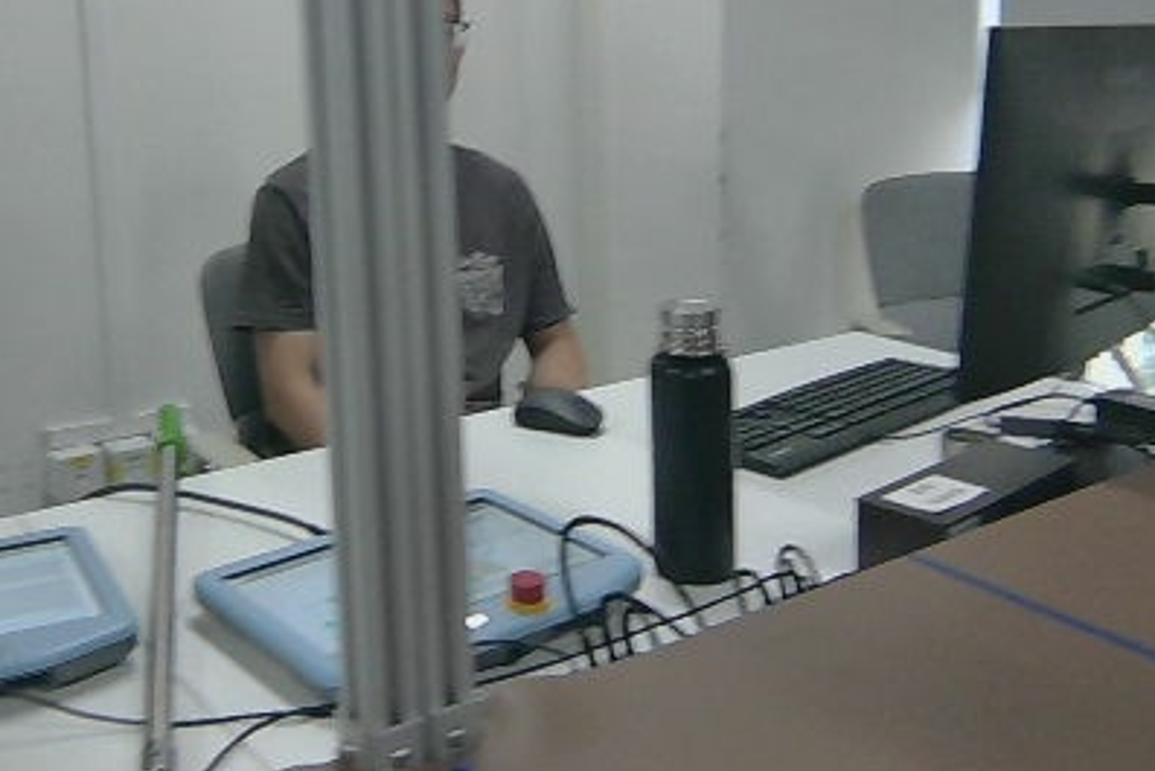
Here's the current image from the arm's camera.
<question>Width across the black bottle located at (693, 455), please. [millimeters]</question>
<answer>Measured across, the black bottle located at (693, 455) comes to 63 mm.</answer>
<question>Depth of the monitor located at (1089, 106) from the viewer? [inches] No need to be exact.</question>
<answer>The monitor located at (1089, 106) lies at roughly 45 in from the camera.</answer>
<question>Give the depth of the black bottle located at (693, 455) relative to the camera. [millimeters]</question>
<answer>The black bottle located at (693, 455) appears at a camera distance of 1083 mm.</answer>
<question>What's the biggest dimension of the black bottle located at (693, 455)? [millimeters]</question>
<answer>At full length, the black bottle located at (693, 455) measures close to 226 mm.</answer>
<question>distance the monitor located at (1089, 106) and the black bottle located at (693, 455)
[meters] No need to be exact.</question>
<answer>The distance of the monitor located at (1089, 106) from the black bottle located at (693, 455) is about 0.45 m.</answer>
